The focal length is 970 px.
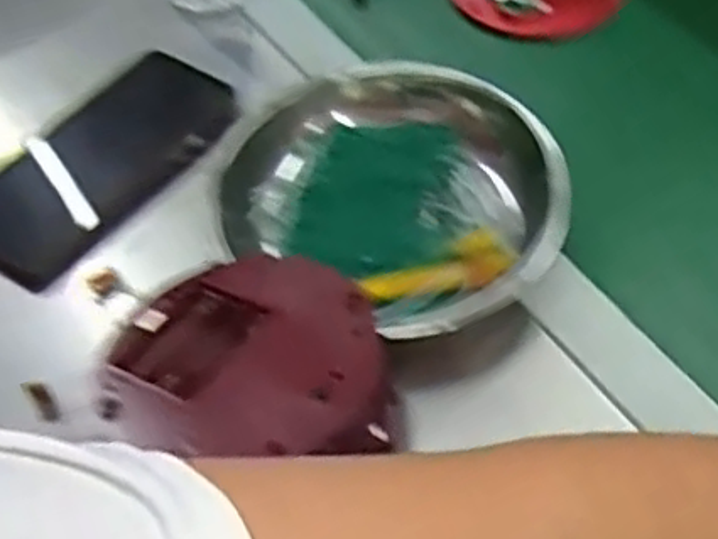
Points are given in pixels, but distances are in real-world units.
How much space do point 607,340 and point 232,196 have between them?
222 millimetres

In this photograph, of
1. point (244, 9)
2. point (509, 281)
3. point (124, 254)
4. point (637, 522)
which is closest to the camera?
point (637, 522)

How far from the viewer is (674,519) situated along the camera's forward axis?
0.255 metres

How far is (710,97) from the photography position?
628mm

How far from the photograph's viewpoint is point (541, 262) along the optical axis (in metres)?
0.476

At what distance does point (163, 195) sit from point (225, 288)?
0.105 meters

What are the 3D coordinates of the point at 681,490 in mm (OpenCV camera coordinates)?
(87, 59, 258)

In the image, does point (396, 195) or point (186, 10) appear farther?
point (186, 10)

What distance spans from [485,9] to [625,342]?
27.5 centimetres

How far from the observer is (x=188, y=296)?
48.1 centimetres

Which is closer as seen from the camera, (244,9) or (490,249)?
(490,249)

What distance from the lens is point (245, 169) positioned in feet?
1.825

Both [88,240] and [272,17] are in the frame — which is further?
[272,17]

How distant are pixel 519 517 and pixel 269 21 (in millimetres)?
524

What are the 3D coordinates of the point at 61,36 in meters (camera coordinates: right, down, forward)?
(-0.459, -0.366, 1.554)

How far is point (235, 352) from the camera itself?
1.505 feet

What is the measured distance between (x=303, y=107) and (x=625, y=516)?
1.193 feet

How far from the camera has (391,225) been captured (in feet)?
1.771

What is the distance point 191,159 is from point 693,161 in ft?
1.084

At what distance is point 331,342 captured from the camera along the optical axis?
44.6 centimetres

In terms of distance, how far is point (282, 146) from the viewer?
1.855 ft

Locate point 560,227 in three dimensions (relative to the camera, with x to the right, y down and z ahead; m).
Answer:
(0.102, -0.021, 0.481)

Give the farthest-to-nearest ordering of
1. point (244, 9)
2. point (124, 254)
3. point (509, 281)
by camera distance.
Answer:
1. point (244, 9)
2. point (124, 254)
3. point (509, 281)
